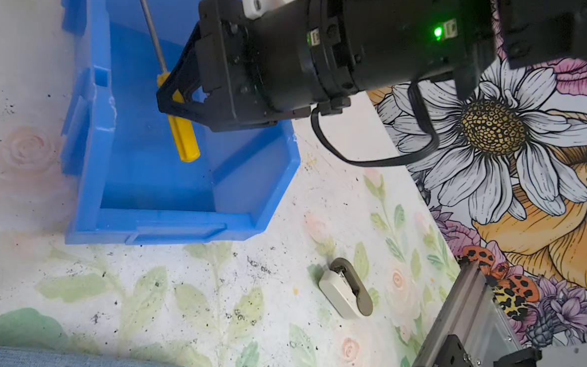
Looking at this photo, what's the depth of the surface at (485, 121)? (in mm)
Roughly 645mm.
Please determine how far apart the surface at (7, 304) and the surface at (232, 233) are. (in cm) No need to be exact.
Best guess: 16cm.
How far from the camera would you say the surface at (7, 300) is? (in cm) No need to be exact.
Looks like 19cm.
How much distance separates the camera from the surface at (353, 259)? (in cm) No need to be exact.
About 45cm from the camera.
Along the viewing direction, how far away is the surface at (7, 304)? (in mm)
192mm.
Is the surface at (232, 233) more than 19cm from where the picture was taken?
yes
